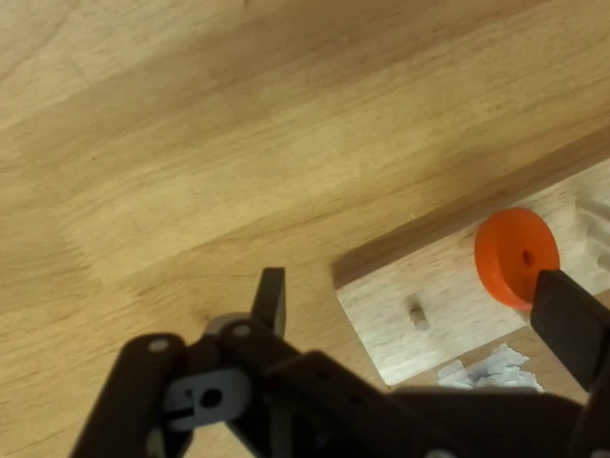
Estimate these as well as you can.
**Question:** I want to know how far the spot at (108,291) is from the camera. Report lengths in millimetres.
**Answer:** Approx. 215 mm.

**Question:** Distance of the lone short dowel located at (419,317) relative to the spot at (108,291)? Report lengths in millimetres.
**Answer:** Approx. 139 mm.

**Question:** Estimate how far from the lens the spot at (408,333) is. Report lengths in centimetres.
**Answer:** Approx. 20.6 cm.

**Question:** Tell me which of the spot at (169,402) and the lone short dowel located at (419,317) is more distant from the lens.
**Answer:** The lone short dowel located at (419,317).

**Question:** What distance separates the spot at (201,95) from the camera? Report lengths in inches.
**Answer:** Approx. 7.5 in.

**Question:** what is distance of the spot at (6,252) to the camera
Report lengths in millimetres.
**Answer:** Approx. 211 mm.

